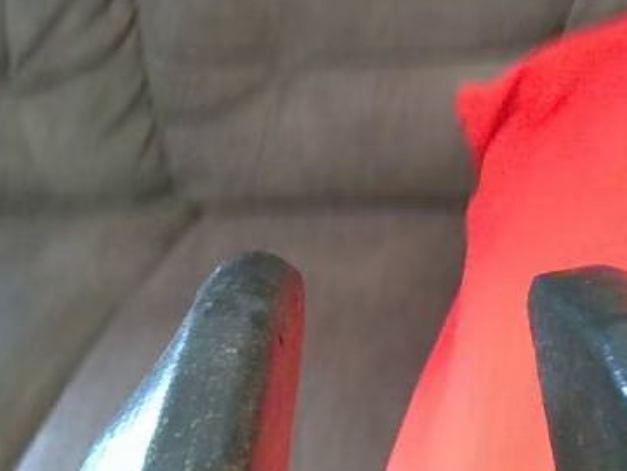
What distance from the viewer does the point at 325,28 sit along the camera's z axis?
565 millimetres

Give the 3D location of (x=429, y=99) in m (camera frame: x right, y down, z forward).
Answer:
(0.091, -0.105, 0.545)

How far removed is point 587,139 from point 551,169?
2.7 cm

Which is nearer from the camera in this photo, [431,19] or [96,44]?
[431,19]

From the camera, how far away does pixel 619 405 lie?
0.211ft

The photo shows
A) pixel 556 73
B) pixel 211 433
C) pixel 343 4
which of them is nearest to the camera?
pixel 211 433

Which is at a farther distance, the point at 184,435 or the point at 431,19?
the point at 431,19

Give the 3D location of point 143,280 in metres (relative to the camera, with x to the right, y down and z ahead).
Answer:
(-0.150, 0.041, 0.637)

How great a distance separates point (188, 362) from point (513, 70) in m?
0.47

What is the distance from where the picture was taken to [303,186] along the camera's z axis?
0.63m

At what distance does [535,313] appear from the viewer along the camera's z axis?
0.09 m

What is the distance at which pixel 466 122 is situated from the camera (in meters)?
0.53

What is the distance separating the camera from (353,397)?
0.44 metres

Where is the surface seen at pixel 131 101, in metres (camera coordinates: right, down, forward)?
(-0.174, -0.129, 0.695)

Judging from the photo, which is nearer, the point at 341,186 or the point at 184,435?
the point at 184,435

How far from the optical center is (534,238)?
354 millimetres

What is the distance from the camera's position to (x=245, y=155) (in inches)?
25.49

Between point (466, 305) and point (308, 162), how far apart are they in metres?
0.28

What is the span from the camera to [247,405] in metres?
0.06

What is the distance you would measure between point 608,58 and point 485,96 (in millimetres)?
93

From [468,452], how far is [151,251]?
45.5cm

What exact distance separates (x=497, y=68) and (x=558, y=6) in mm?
61

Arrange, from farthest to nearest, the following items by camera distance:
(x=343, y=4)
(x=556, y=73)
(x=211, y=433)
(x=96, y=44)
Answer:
(x=96, y=44) > (x=343, y=4) > (x=556, y=73) > (x=211, y=433)
